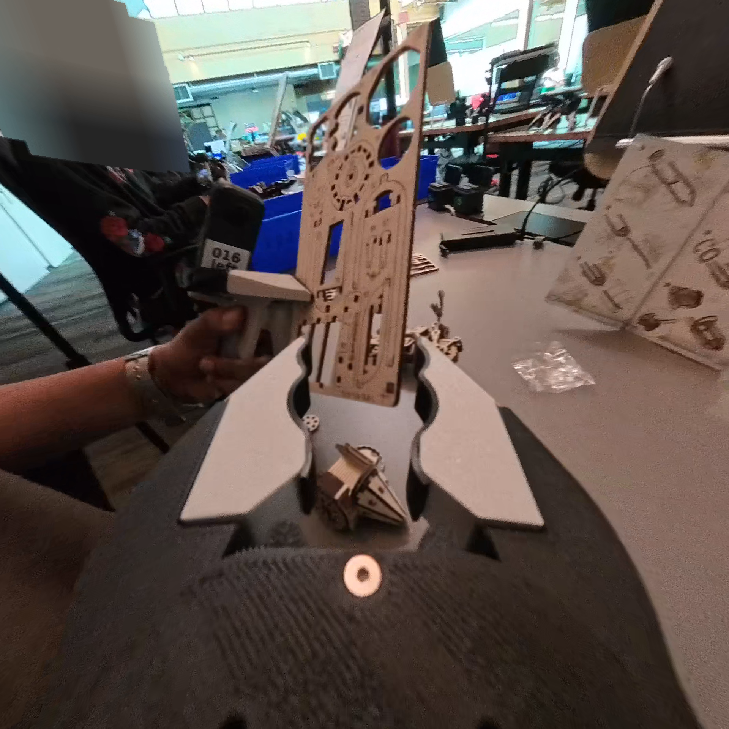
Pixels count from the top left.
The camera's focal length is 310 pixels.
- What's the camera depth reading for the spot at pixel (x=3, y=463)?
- Close to 25.0 centimeters.
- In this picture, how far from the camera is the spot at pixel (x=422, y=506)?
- The depth is 7.6 centimeters.
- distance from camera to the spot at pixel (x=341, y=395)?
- Depth: 14.9 centimeters.
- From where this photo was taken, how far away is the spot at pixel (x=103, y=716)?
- Roughly 3.7 centimeters.
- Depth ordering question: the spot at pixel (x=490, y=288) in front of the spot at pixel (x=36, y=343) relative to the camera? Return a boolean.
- True
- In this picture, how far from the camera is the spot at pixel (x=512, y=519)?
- Roughly 6.2 centimeters from the viewpoint.
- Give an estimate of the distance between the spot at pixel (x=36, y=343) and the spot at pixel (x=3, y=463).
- Roughly 305.5 centimeters.
